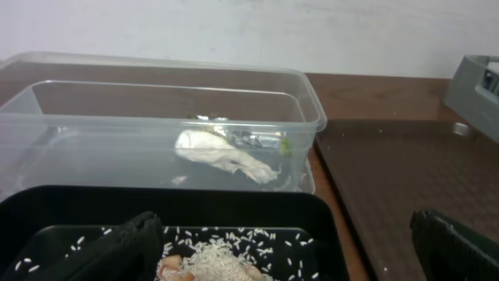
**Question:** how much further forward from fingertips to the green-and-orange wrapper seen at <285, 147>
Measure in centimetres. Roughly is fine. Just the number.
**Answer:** 17

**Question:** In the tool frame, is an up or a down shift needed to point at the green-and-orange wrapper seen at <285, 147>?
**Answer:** down

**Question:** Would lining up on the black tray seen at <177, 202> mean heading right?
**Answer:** no

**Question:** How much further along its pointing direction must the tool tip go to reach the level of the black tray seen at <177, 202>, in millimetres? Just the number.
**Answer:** 130

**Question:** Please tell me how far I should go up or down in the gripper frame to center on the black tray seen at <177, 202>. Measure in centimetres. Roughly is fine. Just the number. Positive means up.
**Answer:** -11

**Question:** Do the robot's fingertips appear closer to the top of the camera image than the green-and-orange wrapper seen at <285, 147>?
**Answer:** no

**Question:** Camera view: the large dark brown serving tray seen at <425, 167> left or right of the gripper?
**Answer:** right

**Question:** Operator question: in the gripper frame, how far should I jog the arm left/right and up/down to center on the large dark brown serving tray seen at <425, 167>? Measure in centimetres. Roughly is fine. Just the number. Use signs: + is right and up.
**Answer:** (19, -16)

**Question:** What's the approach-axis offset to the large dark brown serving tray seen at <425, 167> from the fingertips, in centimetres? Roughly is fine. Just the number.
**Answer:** 26

